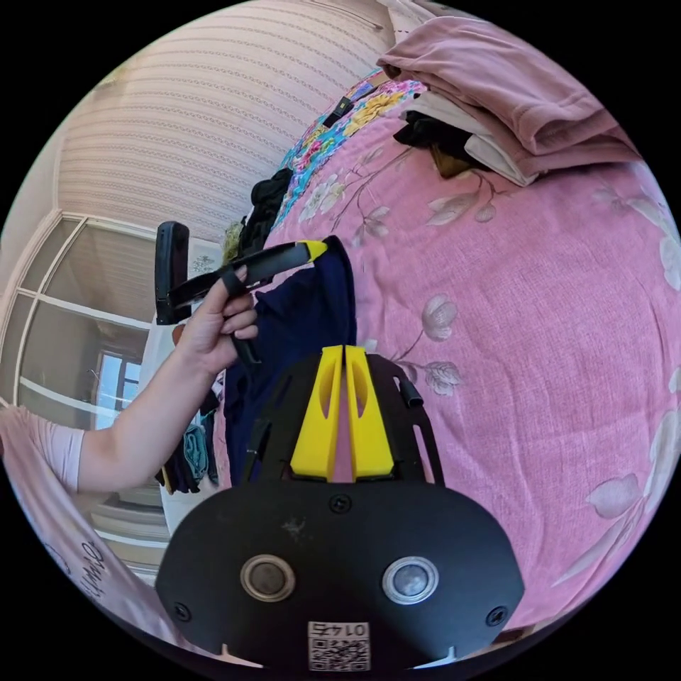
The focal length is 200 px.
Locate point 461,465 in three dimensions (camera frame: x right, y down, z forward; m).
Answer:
(0.068, 0.066, 0.090)

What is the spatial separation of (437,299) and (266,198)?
68.6 centimetres

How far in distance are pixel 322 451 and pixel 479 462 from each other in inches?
3.47

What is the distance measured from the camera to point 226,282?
158mm

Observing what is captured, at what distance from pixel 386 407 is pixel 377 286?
120 mm

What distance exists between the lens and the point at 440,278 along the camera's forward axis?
0.403ft

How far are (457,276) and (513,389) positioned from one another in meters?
0.078

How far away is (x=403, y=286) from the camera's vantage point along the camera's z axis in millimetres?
147

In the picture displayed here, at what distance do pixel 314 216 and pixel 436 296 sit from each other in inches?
10.48

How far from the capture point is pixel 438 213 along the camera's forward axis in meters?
0.130

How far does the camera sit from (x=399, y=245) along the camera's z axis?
15.7cm

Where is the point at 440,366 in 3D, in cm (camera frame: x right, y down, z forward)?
(6.0, 1.1, 11.3)

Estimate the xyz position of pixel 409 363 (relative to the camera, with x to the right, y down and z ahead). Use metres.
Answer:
(0.045, 0.010, 0.129)

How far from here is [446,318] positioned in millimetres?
115

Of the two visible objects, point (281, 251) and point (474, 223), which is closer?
point (474, 223)

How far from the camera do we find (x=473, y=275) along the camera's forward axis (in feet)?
0.342

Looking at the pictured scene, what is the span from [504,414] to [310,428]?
0.316 feet

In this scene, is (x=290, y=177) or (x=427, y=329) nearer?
(x=427, y=329)

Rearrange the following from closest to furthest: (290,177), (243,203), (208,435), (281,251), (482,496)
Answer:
(482,496), (281,251), (290,177), (208,435), (243,203)

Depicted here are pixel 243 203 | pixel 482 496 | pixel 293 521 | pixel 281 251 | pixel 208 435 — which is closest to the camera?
pixel 293 521

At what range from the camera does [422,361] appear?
0.402 ft

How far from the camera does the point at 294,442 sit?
0.066m
